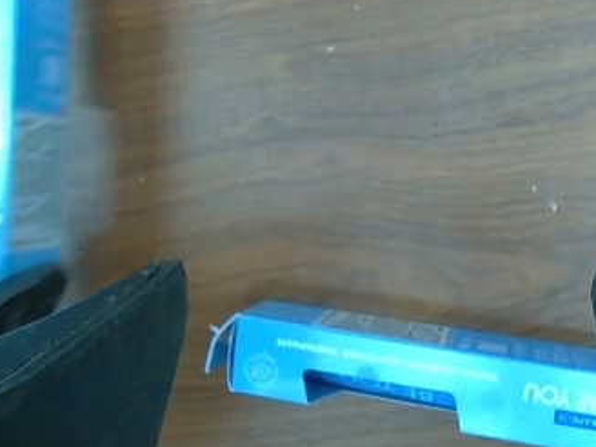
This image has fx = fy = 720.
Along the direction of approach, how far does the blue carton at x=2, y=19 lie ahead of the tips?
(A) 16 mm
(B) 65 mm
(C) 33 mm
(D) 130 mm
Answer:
(D) 130 mm
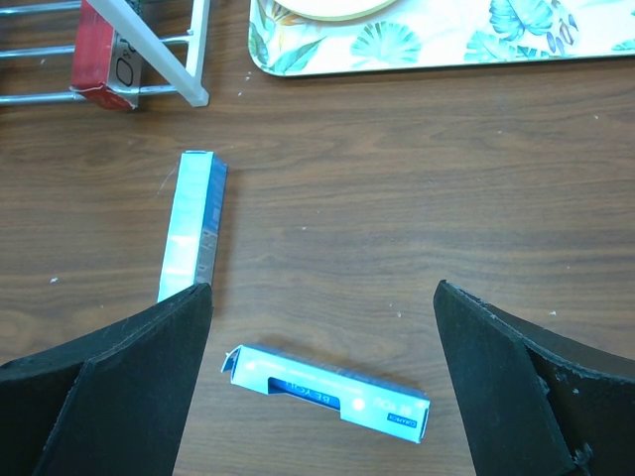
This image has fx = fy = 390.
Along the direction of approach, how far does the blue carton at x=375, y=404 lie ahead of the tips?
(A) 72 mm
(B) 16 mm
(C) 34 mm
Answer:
(B) 16 mm
